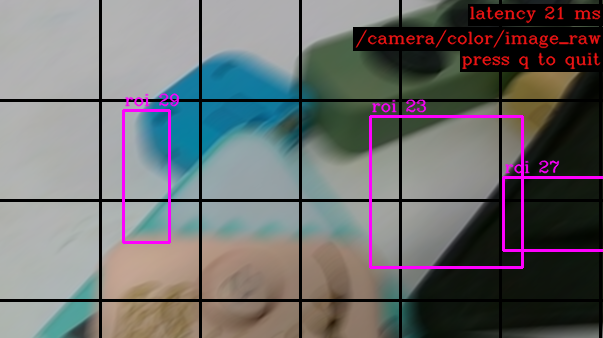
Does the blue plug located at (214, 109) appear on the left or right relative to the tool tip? Left.
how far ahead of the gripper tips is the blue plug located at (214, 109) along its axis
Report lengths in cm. Around 13.1 cm.
